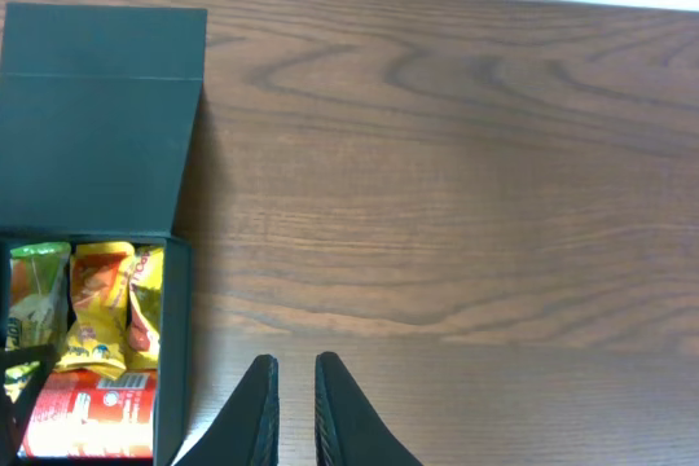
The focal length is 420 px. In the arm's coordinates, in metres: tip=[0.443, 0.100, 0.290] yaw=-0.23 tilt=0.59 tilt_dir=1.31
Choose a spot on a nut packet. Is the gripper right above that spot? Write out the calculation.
Nut packet: at (101, 260)
Going straight down, the gripper lands at: (284, 319)
Gap right in the image ≈ -0.155 m
Gap up in the image ≈ 0.049 m
Image right, in the arm's axes = (cos(yaw), sin(yaw)) = (cos(-0.23), sin(-0.23)) = (0.974, -0.228)
Image up, in the arm's axes = (-sin(yaw), cos(yaw)) = (0.228, 0.974)
Move = gap right * image right + gap up * image up = -0.155 * (0.974, -0.228) + 0.049 * (0.228, 0.974) = (-0.140, 0.083) m
New position = tip + move = (0.443, 0.100) + (-0.140, 0.083) = (0.303, 0.183) m
Distance to move = sqrt((-0.140)^2 + 0.083^2) = 0.163 m
Lined up (within 0.02 m)? 0.163 >= 0.02, so no
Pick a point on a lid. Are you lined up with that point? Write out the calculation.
Lid: at (64, 166)
Going straight down, the gripper lands at: (284, 319)
Gap right in the image ≈ -0.184 m
Gap up in the image ≈ 0.125 m
Image right, in the arm's axes = (cos(yaw), sin(yaw)) = (cos(-0.23), sin(-0.23)) = (0.974, -0.228)
Image up, in the arm's axes = (-sin(yaw), cos(yaw)) = (0.228, 0.974)
Move = gap right * image right + gap up * image up = -0.184 * (0.974, -0.228) + 0.125 * (0.228, 0.974) = (-0.151, 0.164) m
New position = tip + move = (0.443, 0.100) + (-0.151, 0.164) = (0.292, 0.264) m
Distance to move = sqrt((-0.151)^2 + 0.164^2) = 0.223 m
Lined up (within 0.02 m)? 0.223 >= 0.02, so no
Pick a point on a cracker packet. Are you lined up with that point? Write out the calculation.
Cracker packet: at (38, 315)
Going straight down, the gripper lands at: (284, 319)
Gap right in the image ≈ -0.202 m
Gap up in the image ≈ 0.003 m
Image right, in the arm's axes = (cos(yaw), sin(yaw)) = (cos(-0.23), sin(-0.23)) = (0.974, -0.228)
Image up, in the arm's axes = (-sin(yaw), cos(yaw)) = (0.228, 0.974)
Move = gap right * image right + gap up * image up = -0.202 * (0.974, -0.228) + 0.003 * (0.228, 0.974) = (-0.196, 0.049) m
New position = tip + move = (0.443, 0.100) + (-0.196, 0.049) = (0.247, 0.149) m
Distance to move = sqrt((-0.196)^2 + 0.049^2) = 0.202 m
Lined up (within 0.02 m)? 0.202 >= 0.02, so no
